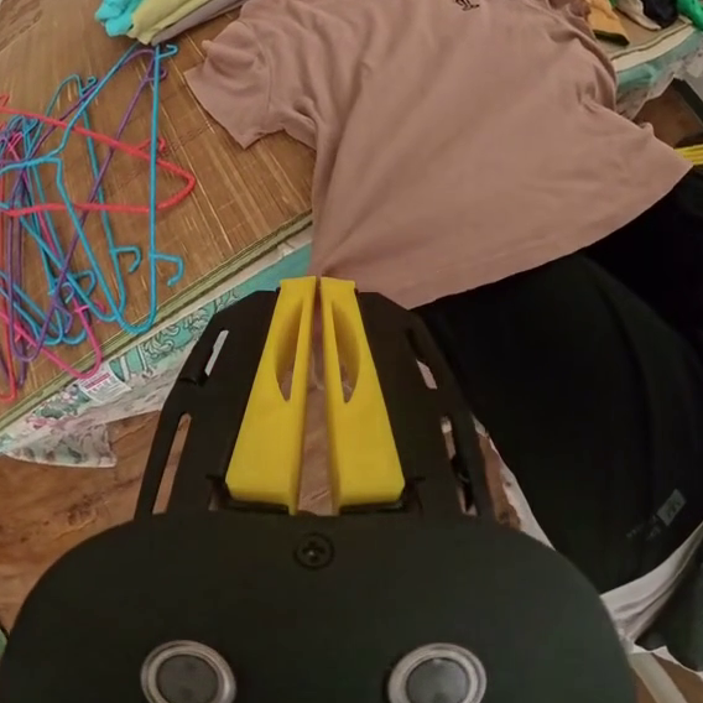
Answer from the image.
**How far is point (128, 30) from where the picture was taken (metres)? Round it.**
About 0.28 m from the camera.

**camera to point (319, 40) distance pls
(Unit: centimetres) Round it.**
Approximately 30 cm.

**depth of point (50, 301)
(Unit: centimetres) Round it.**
Estimated at 30 cm.

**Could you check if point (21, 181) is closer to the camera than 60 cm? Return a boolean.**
true

